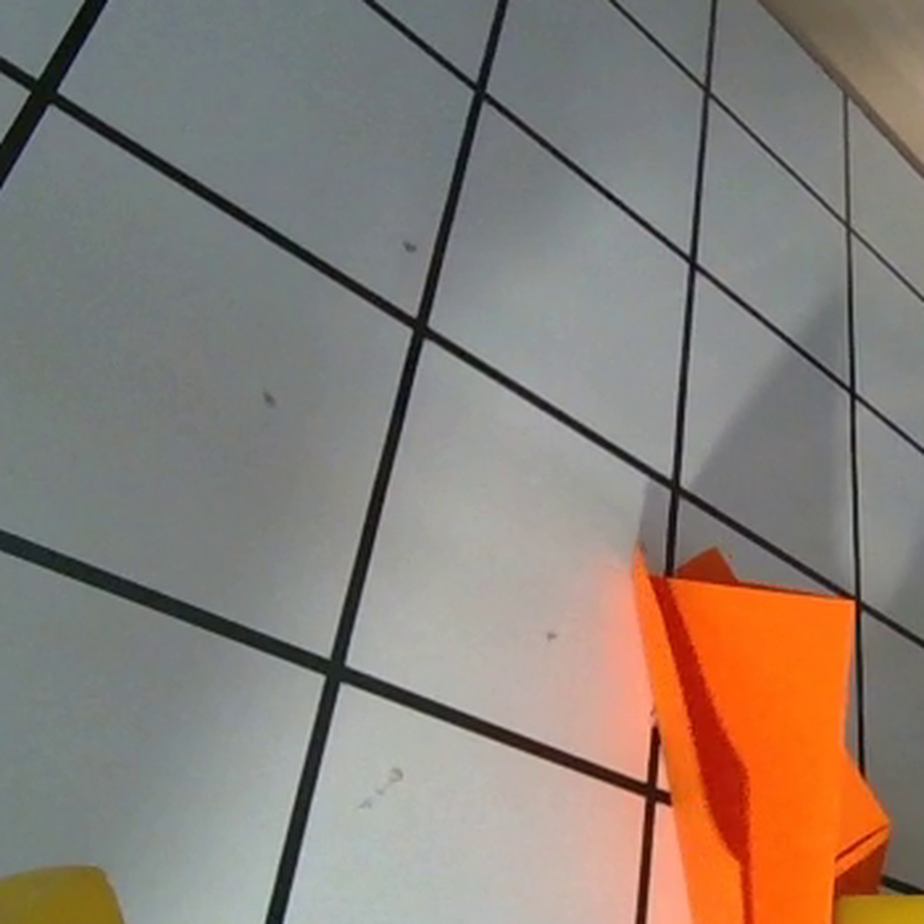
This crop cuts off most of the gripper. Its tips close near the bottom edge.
Forward gap along the approach axis between gripper tips and the layered orange paper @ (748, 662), in cm? Digits only. -> 16.0
Looking at the image, how far left or right of the fingertips is the layered orange paper, in cm? -> 3.1 to the right
